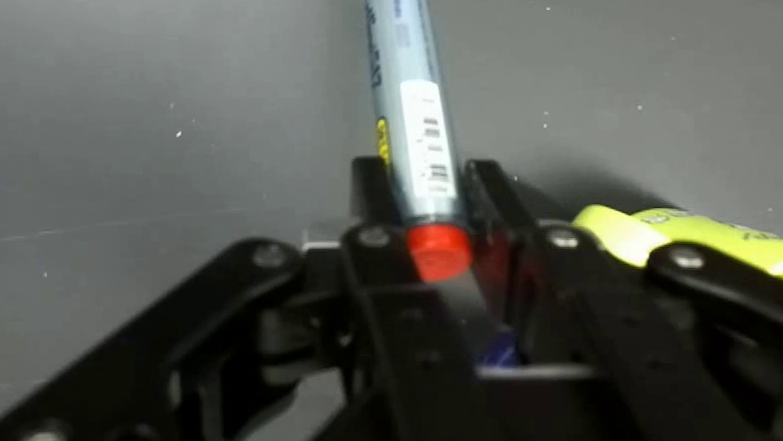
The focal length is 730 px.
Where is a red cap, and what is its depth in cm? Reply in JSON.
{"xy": [438, 243], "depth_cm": 15.4}
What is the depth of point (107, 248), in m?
0.33
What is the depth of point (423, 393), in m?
0.08
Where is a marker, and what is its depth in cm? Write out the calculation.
Pixel: (411, 125)
Edge pixels: (372, 85), (439, 74)
Span in the image = √((439 − 372)² + (85 − 74)²) = 68 px
Physical span ≈ 1.6 cm
Depth = focal length × physical span / span in the image = 730 × 1.6 / 68 = 17.2 cm
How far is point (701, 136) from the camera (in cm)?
35.9
